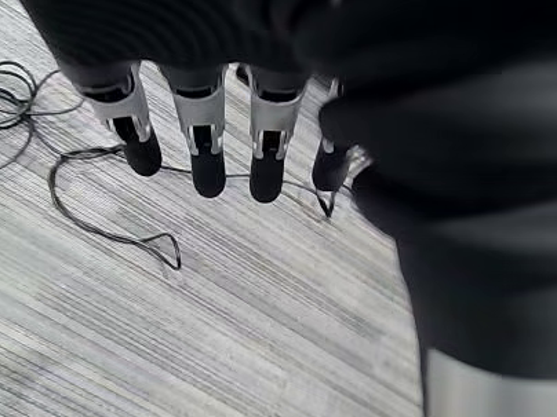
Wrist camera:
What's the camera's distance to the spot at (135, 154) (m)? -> 0.160 m, roughly.
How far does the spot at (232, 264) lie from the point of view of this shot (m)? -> It's 0.729 m away.
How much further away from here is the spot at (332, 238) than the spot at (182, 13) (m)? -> The spot at (332, 238) is 0.789 m farther back.
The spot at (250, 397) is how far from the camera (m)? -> It's 0.645 m away.
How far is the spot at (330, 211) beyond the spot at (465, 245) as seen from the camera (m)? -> Roughly 0.827 m.
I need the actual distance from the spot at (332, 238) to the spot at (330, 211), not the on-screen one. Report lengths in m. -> About 0.061 m.
